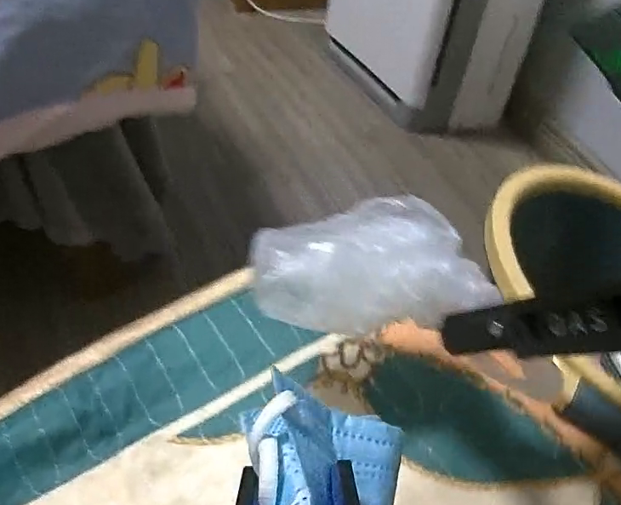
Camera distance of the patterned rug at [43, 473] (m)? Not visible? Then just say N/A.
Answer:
0.219m, roughly.
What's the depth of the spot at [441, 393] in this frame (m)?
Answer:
Estimated at 0.282m.
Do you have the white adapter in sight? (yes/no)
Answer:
No
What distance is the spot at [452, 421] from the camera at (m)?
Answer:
Estimated at 0.270m.
